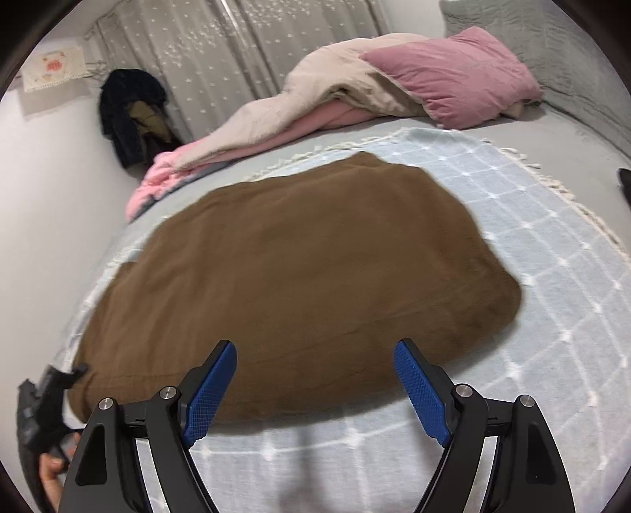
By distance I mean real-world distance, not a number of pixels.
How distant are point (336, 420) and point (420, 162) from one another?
0.431 meters

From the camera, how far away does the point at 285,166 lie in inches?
21.34

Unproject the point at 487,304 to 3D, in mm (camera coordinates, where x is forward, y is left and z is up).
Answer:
(150, -129, -23)

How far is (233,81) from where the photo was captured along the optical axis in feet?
4.789

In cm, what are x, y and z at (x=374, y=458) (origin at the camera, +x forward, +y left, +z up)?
(14.0, -4.3, -13.8)

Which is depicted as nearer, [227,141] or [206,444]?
[206,444]

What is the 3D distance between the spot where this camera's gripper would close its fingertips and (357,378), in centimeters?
5.0

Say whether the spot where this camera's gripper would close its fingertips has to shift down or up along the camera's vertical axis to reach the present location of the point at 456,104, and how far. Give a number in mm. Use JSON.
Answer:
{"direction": "up", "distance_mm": 466}

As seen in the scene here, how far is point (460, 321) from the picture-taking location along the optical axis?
5.96 inches

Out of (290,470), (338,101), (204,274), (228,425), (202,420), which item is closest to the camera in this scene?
(202,420)

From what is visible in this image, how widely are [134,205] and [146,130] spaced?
124.6cm

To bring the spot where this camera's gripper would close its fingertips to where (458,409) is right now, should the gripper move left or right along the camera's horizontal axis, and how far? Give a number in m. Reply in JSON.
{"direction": "right", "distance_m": 0.047}

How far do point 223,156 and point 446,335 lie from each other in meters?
0.783

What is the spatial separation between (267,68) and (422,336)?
7.253 feet

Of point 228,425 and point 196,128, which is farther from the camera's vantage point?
point 196,128

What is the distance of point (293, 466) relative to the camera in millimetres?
150

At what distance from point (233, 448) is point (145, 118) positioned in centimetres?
222.2

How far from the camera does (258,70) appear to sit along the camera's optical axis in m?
1.432

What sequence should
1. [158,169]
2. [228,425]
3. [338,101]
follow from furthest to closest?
[158,169] → [338,101] → [228,425]

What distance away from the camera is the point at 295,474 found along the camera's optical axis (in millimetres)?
145

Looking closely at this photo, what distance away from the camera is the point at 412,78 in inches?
18.04

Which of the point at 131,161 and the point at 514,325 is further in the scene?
the point at 131,161

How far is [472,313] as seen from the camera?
0.495 feet

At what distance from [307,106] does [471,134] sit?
0.445 metres

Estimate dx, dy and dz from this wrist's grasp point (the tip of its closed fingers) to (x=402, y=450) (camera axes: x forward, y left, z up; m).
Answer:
(0.008, -0.062, -0.095)

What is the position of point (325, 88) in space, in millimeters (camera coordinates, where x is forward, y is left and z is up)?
(522, -22, 505)

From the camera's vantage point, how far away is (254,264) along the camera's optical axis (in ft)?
0.798
